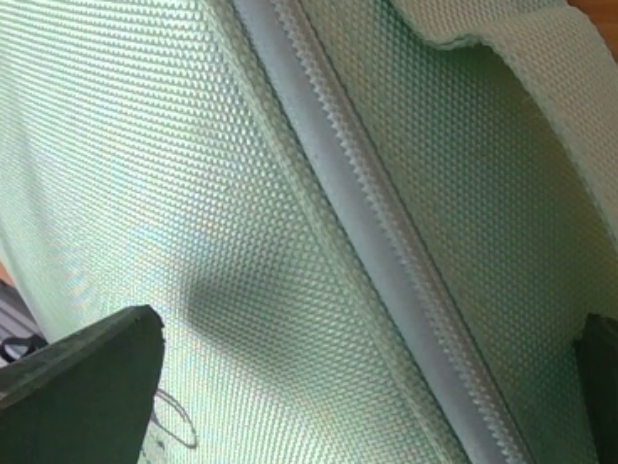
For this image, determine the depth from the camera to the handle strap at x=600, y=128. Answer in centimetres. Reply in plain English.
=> Looking through the camera, the handle strap at x=600, y=128 is about 12.9 cm away.
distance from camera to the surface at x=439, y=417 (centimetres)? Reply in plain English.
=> The scene depth at the surface at x=439, y=417 is 12.0 cm.
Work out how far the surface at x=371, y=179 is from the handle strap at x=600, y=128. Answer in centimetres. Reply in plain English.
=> Measured point to point, the surface at x=371, y=179 and the handle strap at x=600, y=128 are 4.7 cm apart.
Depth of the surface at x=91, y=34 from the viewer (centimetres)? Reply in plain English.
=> The scene depth at the surface at x=91, y=34 is 15.2 cm.
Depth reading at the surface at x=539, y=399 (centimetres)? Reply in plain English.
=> The surface at x=539, y=399 has a depth from the camera of 12.6 cm.
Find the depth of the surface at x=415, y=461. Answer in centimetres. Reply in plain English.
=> The z-distance from the camera to the surface at x=415, y=461 is 12.4 cm.
